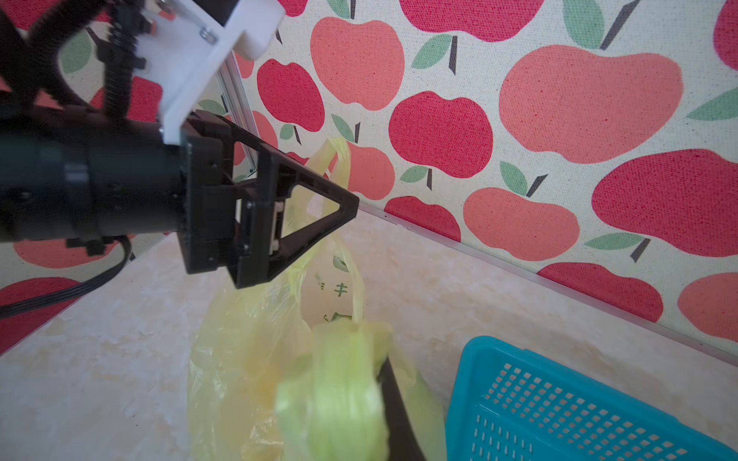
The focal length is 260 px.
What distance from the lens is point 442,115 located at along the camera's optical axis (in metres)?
0.426

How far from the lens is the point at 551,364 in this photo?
290 millimetres

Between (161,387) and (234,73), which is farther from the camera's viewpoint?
(234,73)

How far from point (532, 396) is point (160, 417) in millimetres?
470

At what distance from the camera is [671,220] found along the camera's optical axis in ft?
1.158

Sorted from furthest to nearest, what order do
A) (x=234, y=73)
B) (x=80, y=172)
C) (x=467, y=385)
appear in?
(x=234, y=73), (x=467, y=385), (x=80, y=172)

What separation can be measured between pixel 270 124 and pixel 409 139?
37.4 centimetres

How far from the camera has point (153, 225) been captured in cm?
13.6

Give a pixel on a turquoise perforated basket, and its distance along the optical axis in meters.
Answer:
(520, 362), 0.295 meters

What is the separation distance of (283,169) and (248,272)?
5.5cm

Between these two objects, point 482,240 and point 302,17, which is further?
point 482,240

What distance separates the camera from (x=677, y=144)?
0.305 m

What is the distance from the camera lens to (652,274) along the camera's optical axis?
1.329 feet

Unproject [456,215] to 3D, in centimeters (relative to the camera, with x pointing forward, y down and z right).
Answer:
(52.9, -3.1, 17.9)

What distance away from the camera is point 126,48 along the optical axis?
0.114m

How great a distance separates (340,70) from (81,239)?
44.8 cm

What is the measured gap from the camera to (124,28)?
109mm

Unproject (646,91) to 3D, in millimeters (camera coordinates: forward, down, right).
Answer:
(293, -151, 321)
